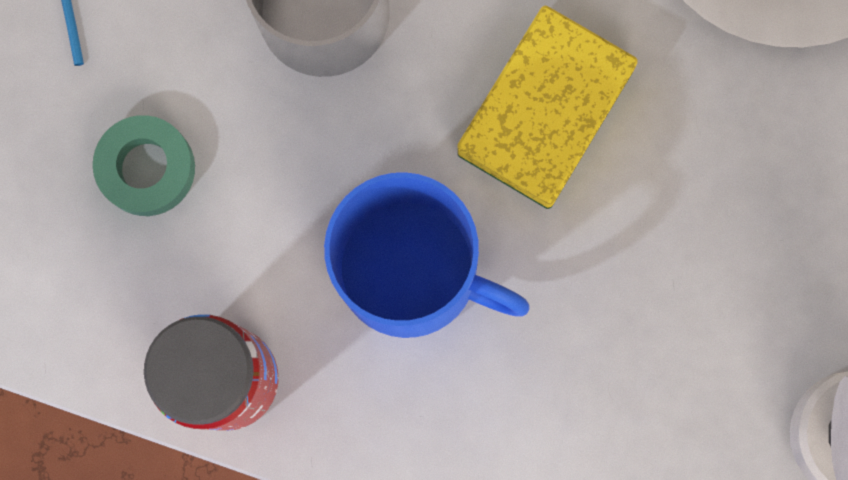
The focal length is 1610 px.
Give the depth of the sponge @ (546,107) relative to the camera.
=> approx. 39.3in
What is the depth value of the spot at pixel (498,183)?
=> approx. 40.2in
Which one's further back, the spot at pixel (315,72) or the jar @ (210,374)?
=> the spot at pixel (315,72)
